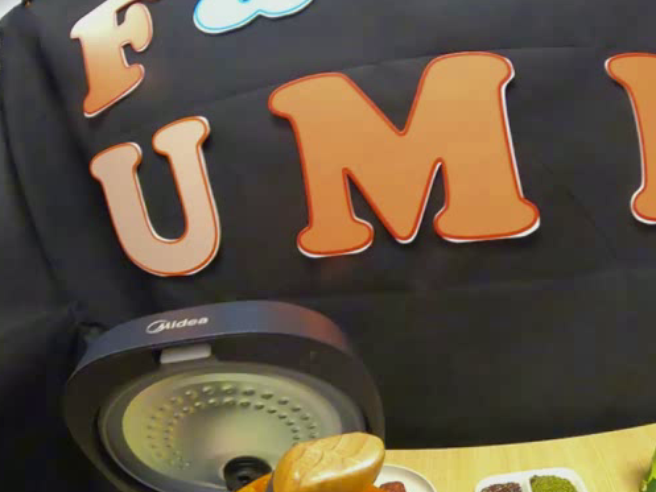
Taking depth into account, the wooden spoon at column 324, row 480 and the rice cooker at column 214, row 425 are 20.9 centimetres apart.
The distance from the camera to the wooden spoon at column 324, row 480 is 10.0 centimetres.
Relative to the camera, the rice cooker at column 214, row 425 sits at a depth of 27.6 centimetres.
